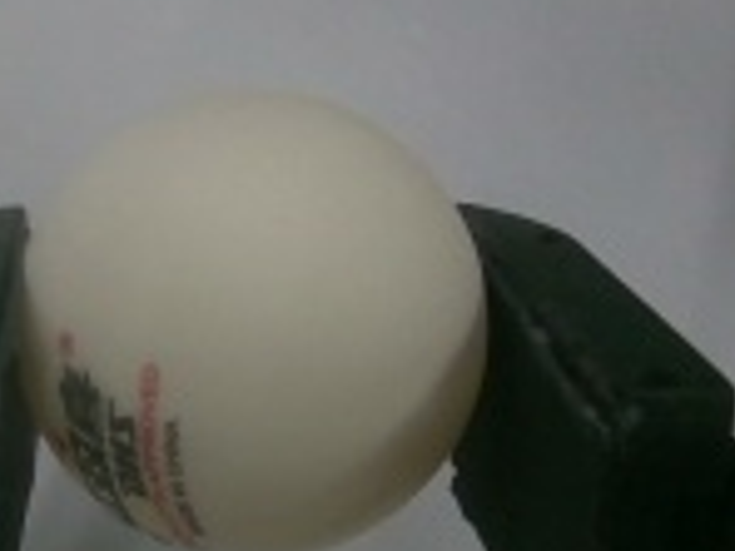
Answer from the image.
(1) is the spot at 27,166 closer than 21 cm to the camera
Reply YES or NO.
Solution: YES
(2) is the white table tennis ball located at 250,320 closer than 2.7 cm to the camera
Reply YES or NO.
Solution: NO
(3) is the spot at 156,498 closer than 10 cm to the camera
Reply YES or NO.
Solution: YES
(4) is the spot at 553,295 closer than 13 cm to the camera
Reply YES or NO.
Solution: YES
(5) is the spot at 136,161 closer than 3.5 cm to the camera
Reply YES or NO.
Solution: NO
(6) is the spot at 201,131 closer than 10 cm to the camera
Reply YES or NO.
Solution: YES
